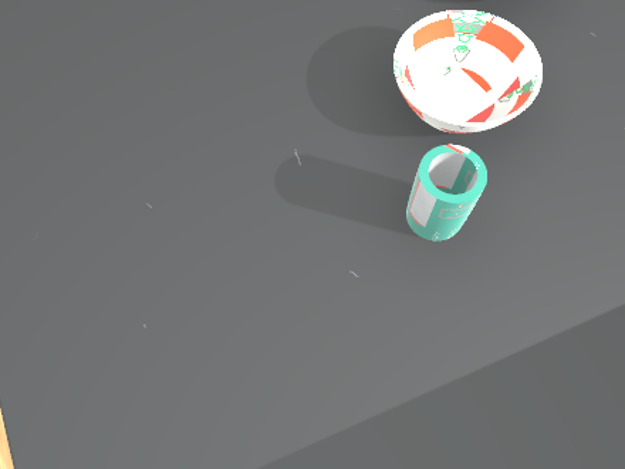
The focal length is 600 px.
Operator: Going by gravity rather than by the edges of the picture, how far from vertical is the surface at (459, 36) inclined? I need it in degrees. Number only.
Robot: 28
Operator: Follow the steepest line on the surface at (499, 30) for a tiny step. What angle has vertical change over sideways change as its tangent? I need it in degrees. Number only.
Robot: 68
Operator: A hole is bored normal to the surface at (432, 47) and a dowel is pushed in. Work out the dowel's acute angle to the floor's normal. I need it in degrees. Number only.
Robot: 60
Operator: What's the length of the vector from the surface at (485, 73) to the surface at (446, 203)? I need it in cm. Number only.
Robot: 12.2
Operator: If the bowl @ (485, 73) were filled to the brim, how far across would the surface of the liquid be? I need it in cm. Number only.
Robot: 7.6
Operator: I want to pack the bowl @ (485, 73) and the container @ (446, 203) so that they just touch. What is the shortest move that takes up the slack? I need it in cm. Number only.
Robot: 2.3
